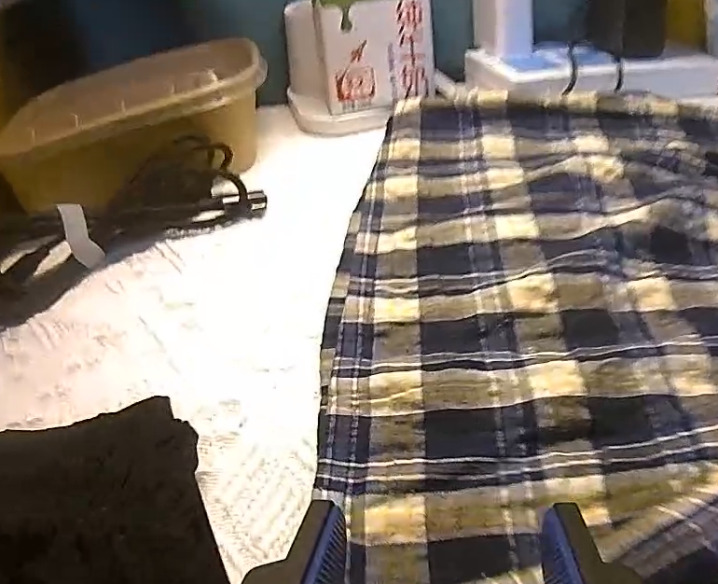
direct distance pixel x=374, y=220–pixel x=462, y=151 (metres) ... 0.07
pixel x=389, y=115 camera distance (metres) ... 0.34
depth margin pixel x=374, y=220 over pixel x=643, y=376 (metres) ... 0.09
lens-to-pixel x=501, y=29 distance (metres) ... 0.35
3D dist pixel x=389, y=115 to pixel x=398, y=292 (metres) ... 0.17
